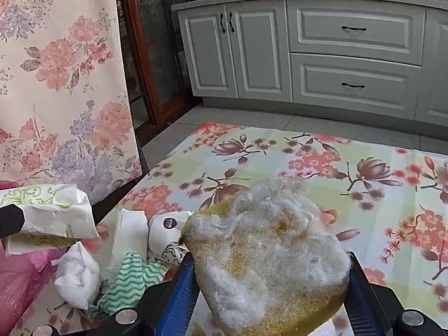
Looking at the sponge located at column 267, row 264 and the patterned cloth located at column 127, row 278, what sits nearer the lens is the sponge.
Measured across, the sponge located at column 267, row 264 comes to 52 mm.
